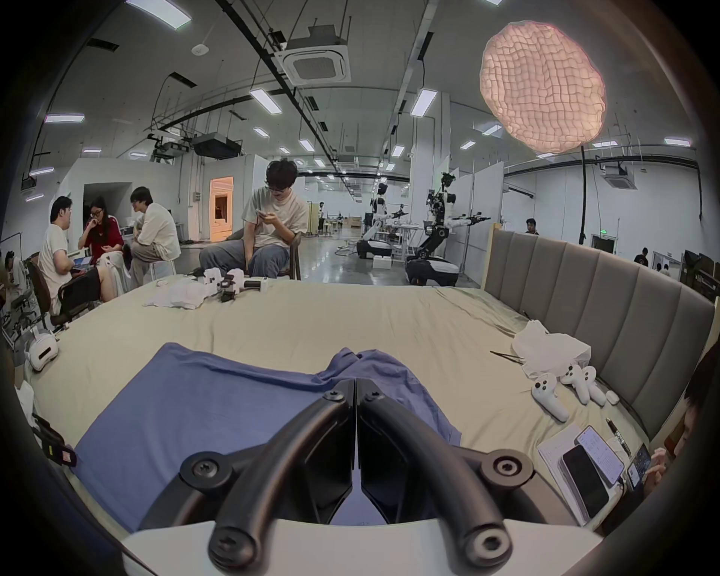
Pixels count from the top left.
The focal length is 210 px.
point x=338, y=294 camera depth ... 36 inches
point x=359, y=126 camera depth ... 237 inches
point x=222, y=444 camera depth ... 9 inches
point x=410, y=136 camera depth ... 219 inches
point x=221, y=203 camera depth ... 242 inches
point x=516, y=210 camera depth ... 248 inches
